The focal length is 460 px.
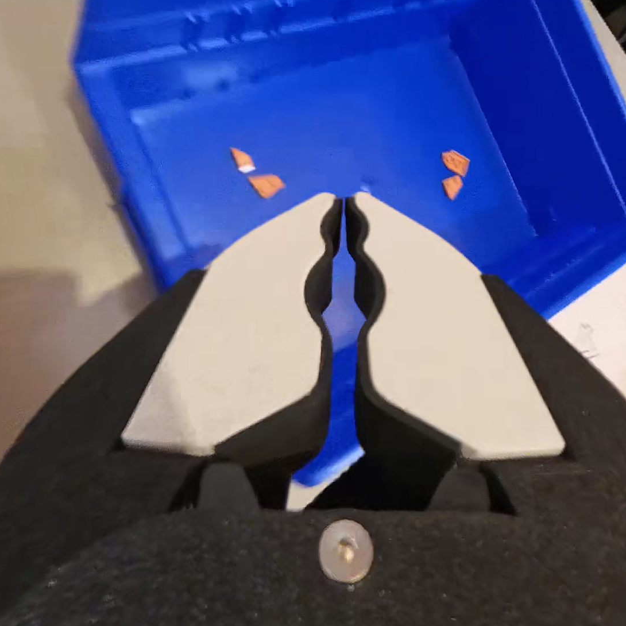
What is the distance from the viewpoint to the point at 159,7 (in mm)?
187

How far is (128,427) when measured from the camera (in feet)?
0.24

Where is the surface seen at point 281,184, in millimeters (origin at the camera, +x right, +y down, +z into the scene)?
(-19, -85, 287)

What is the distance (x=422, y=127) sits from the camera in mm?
328

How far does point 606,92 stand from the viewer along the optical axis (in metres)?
0.27

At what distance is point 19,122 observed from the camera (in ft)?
0.80

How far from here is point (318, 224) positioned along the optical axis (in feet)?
0.36

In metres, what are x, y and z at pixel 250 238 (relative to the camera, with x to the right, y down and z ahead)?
(-0.014, -0.018, 0.106)

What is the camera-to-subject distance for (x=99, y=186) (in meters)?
0.26

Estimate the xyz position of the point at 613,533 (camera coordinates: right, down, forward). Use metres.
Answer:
(0.036, 0.025, 0.059)

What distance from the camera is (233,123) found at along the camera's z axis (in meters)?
0.28

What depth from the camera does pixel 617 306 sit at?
381 mm
